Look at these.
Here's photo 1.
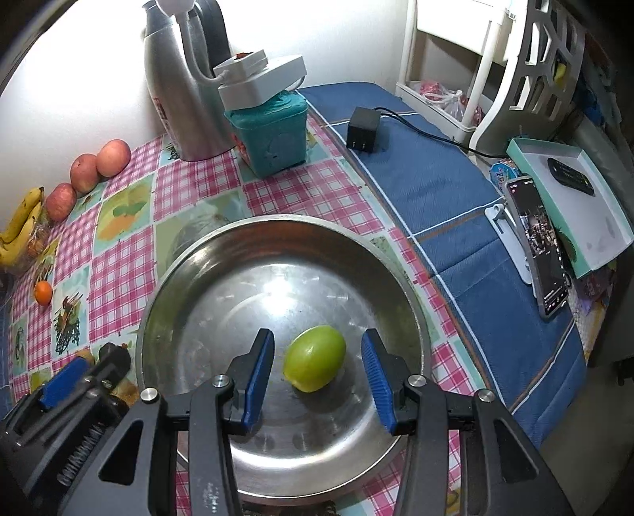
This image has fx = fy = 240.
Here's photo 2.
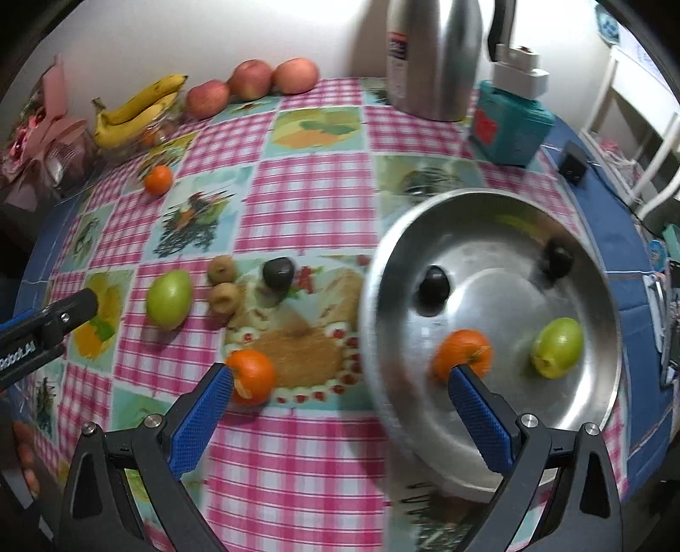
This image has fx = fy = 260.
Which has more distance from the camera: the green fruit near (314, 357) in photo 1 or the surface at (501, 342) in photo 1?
It's the surface at (501, 342) in photo 1.
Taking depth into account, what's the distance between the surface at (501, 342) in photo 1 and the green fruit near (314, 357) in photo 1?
It's about 18.9 centimeters.
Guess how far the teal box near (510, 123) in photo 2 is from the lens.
Somewhere near 18.3 centimeters.
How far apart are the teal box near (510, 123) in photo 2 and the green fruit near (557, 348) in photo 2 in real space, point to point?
Roughly 22.1 centimeters in a straight line.
